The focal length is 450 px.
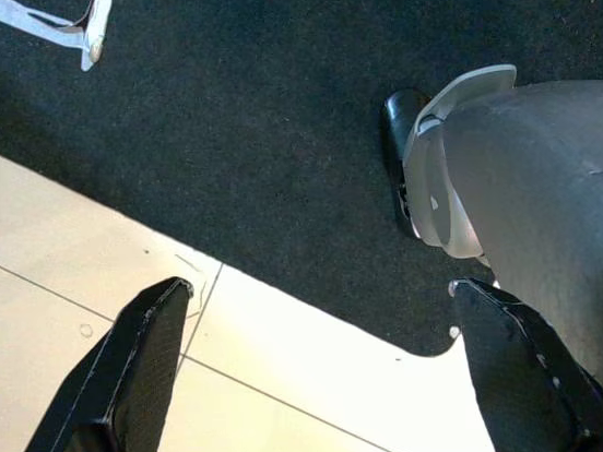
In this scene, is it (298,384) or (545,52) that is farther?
(298,384)

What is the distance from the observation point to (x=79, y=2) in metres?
0.593

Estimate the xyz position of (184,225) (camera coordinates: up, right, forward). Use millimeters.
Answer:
(1, -176, 664)

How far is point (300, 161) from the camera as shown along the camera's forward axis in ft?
2.036

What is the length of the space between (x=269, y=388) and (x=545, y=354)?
70.6cm

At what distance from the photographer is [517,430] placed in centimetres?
8.1

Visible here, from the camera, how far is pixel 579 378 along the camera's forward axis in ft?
0.233

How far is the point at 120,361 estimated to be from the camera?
0.074 metres

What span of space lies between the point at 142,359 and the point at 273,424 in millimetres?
713

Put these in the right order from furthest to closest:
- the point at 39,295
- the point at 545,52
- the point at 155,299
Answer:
the point at 39,295
the point at 545,52
the point at 155,299

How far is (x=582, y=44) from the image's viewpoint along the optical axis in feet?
1.826

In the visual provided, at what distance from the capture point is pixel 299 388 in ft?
2.332

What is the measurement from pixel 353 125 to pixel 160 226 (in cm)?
32.0

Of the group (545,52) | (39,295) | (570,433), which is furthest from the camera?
(39,295)

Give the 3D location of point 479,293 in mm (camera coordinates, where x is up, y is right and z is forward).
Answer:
(-15, 39, 99)

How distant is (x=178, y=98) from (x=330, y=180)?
0.777 ft

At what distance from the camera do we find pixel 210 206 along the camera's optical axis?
64.8 cm

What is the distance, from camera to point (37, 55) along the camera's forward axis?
2.010 ft

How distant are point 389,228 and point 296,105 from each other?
216 millimetres

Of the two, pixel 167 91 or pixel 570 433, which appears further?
pixel 167 91

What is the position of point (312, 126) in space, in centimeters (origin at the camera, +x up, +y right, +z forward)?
(13.5, 1.5, 60.5)

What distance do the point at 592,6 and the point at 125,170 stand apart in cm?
64.6
